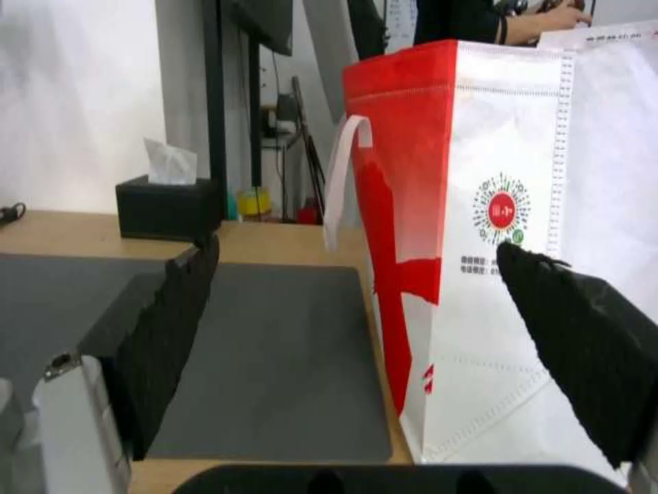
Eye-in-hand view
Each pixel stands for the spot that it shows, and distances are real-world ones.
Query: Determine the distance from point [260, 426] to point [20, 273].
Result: 0.559 metres
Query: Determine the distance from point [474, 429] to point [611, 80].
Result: 0.237 metres
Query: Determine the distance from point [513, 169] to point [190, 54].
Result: 0.978 metres
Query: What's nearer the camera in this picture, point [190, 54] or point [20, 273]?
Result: Point [20, 273]
